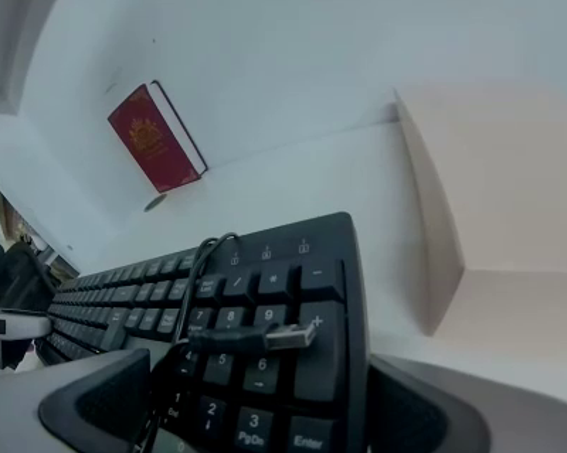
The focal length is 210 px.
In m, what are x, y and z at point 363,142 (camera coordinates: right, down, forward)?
(0.113, -0.118, 0.294)

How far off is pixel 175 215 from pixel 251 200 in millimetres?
156

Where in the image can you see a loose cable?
(240, 340)

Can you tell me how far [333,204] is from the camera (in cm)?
21.2

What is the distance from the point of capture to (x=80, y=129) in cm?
42.7

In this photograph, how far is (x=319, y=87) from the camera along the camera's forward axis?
0.31 meters

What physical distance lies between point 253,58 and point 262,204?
0.24 m

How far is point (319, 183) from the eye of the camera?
25.1cm

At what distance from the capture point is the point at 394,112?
1.004ft

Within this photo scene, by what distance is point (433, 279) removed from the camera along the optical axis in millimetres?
110

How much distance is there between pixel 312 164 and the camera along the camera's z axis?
0.29 metres

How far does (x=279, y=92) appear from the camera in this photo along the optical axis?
0.33m

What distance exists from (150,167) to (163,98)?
16.7 centimetres

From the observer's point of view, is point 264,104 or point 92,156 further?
point 92,156

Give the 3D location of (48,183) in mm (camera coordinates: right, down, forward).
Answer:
(-865, -198, 519)

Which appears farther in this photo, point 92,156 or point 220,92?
point 92,156

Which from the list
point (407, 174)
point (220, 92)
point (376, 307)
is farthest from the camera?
point (220, 92)

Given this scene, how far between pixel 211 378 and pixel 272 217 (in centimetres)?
17.3
